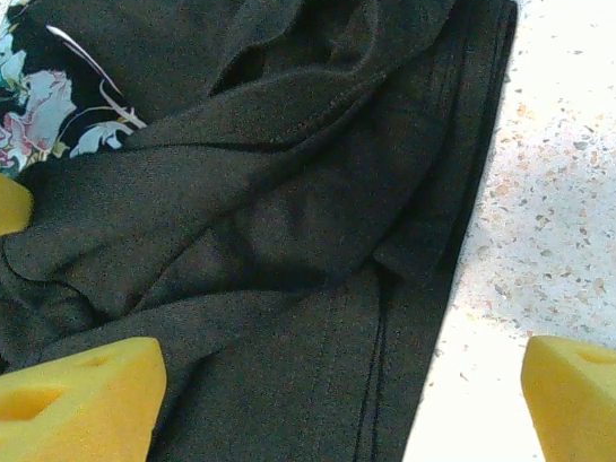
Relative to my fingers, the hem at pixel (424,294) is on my right.
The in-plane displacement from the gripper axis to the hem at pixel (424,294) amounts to 1.3 inches to the right and 1.4 inches down.
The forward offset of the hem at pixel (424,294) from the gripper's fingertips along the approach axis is 2.6 inches.
